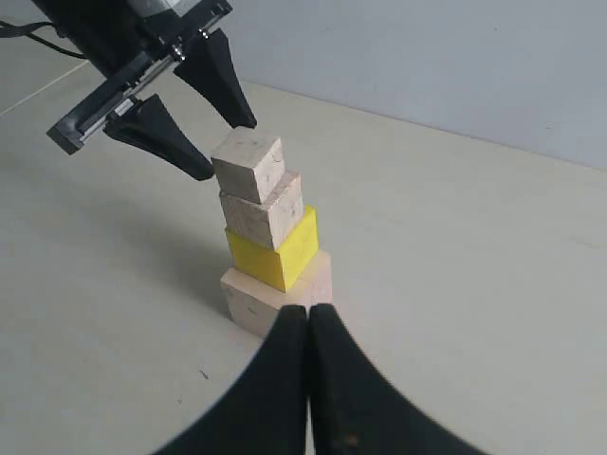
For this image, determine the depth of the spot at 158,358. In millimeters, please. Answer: 496 mm.
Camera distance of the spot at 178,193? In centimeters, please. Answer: 67.9 cm.
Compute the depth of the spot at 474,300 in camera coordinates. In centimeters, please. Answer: 50.9 cm.
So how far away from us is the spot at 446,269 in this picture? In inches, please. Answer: 21.3 in.
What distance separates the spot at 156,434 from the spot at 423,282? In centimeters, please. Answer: 31.5 cm.
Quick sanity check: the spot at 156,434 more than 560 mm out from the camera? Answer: No.
